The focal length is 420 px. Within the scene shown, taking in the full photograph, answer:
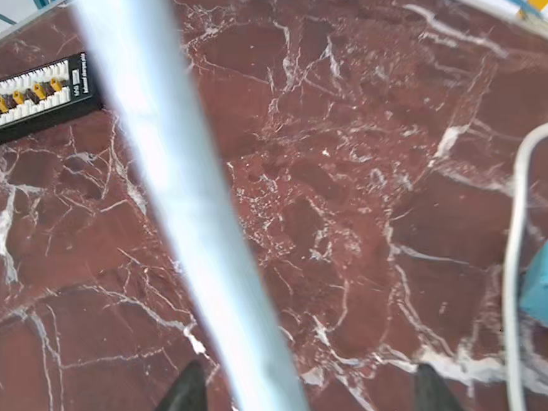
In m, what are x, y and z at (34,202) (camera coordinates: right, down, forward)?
(-0.201, -0.005, 0.379)

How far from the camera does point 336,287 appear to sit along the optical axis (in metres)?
0.305

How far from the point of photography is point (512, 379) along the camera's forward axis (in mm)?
257

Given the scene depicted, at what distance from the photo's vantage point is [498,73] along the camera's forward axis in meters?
0.367

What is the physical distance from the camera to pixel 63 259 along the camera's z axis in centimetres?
34.9

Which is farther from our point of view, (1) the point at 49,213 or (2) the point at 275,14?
(2) the point at 275,14

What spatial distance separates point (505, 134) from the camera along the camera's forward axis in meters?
0.337

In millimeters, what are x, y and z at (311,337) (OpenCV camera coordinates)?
(26, 79, 293)

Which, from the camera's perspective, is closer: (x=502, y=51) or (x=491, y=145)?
(x=491, y=145)

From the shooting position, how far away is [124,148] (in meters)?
0.393

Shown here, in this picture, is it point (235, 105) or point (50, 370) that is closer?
point (50, 370)

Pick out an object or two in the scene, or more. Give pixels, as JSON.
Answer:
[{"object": "cord", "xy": [172, 138]}]

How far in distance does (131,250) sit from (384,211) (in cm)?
19.7

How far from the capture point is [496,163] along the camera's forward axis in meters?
0.327

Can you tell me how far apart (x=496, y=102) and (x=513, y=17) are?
12.8cm

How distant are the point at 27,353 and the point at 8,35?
36.3 cm

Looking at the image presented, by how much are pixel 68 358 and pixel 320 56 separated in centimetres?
31.2

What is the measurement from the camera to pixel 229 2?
1.552 feet
